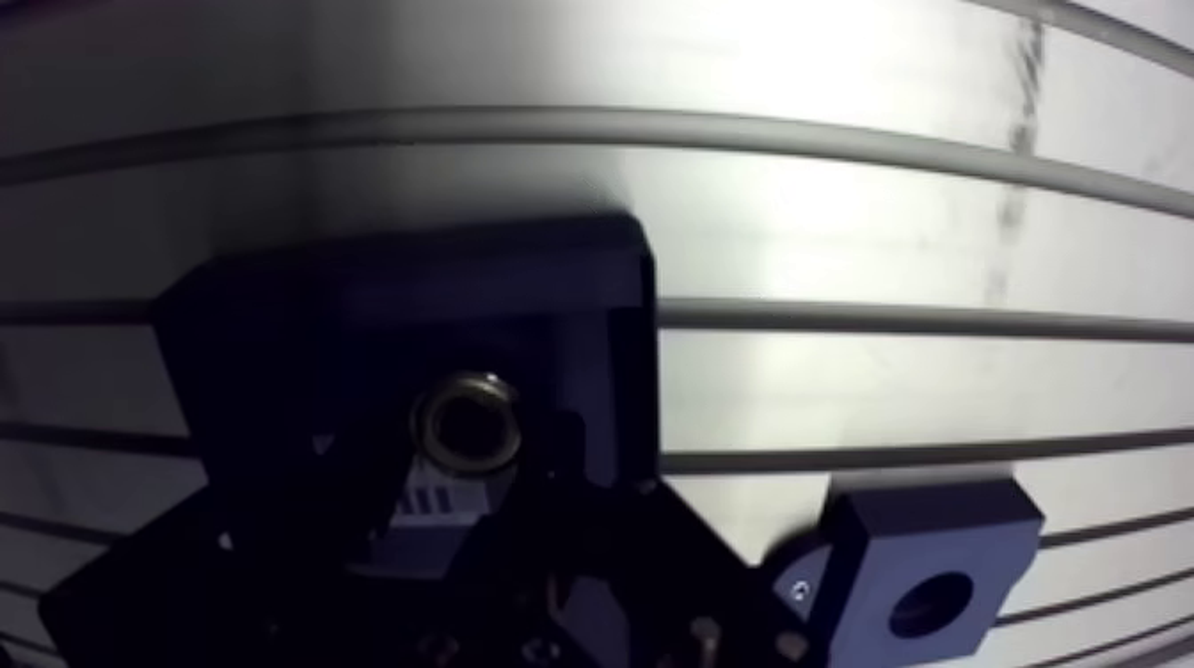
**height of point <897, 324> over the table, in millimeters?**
0 millimeters

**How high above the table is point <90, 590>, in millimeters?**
105 millimeters

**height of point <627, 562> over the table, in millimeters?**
78 millimeters

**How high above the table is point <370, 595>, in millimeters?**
98 millimeters

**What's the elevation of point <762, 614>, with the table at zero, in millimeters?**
103 millimeters

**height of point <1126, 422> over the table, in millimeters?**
0 millimeters

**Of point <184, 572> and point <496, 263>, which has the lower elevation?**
Point <496, 263>

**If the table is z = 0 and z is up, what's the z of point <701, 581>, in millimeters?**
94 millimeters

